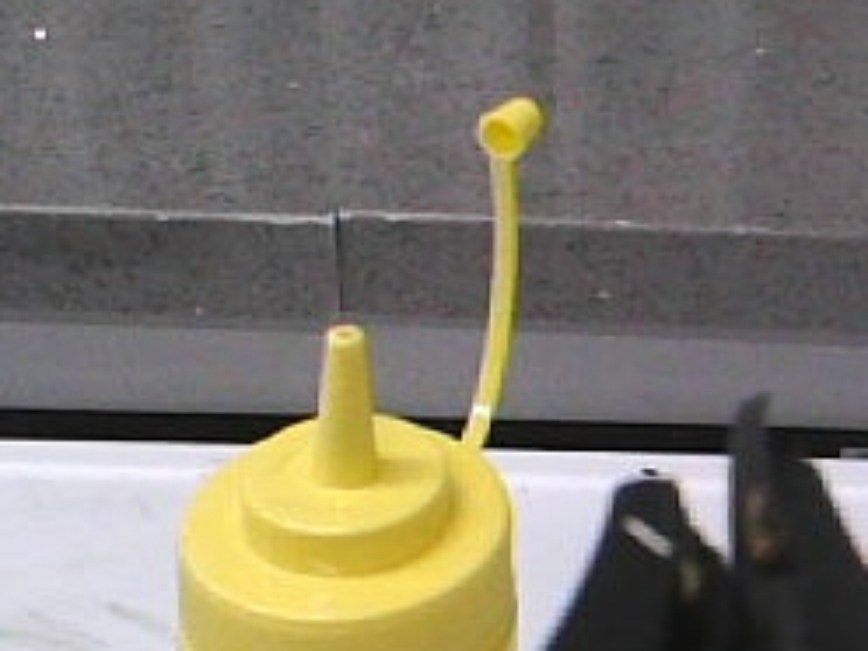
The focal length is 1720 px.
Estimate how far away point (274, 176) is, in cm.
60.1
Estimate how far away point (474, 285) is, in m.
0.587
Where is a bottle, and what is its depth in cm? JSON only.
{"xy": [344, 554], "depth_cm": 30.3}
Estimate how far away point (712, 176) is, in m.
0.616
